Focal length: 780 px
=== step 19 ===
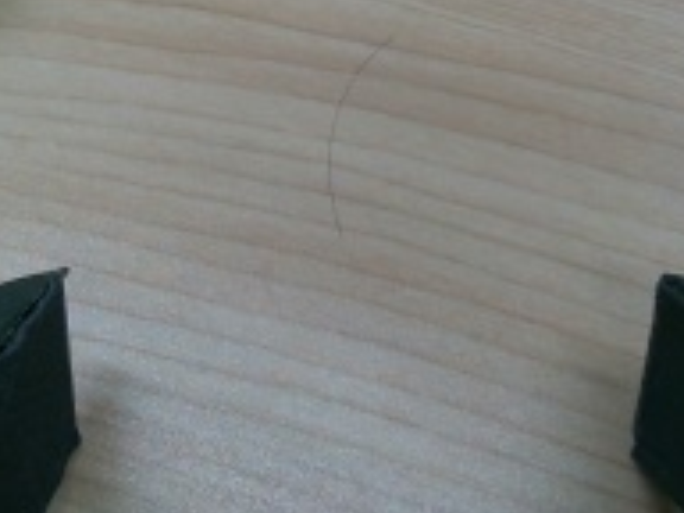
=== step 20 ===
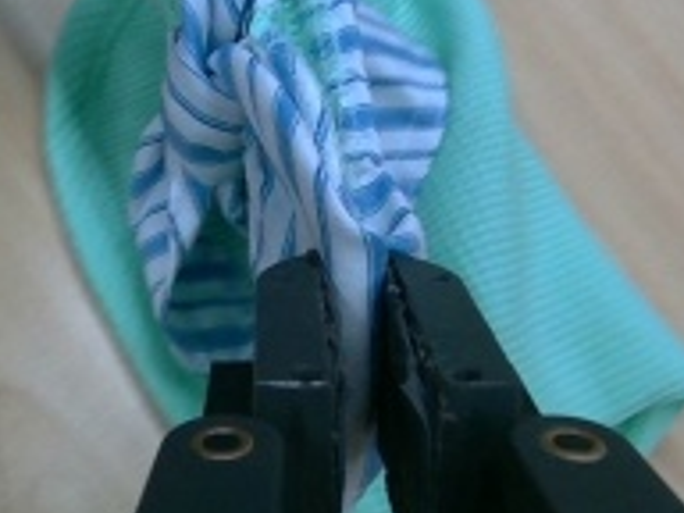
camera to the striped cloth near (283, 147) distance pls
Estimated at 3.8in.
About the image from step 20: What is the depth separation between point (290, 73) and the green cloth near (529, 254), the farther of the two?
The green cloth near (529, 254) is 3.5in farther back.
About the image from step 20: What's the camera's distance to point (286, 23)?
4.5in from the camera.
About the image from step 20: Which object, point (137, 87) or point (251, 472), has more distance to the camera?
Point (137, 87), it's more distant.
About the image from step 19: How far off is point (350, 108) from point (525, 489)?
The distance is about 2.6in.
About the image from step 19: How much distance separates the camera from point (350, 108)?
Its depth is about 5.1in.
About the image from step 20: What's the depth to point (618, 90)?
Looks like 9.0in.
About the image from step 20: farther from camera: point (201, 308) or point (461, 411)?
Point (201, 308) is the farther one.
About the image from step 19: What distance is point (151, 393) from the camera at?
Somewhere near 4.0in.
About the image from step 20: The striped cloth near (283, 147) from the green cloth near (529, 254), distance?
Just about 4.3in.
